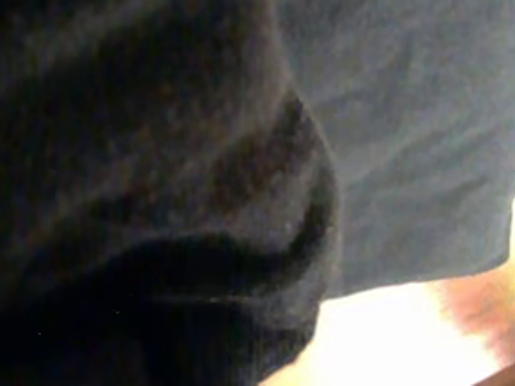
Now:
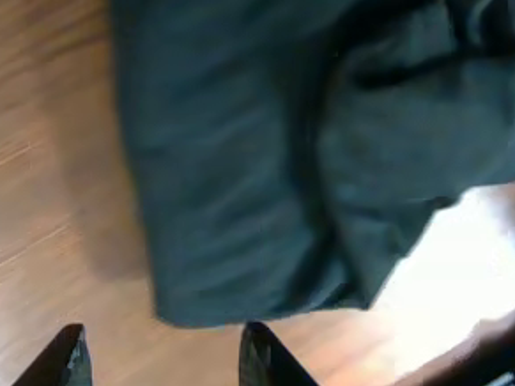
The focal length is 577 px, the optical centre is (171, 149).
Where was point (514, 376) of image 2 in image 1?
out of view
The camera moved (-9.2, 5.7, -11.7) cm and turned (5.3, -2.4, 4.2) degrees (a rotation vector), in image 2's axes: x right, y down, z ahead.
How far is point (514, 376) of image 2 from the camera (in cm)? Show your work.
Same point in image 1: out of view, so can't triangulate
Depth ≈ 38.5 cm
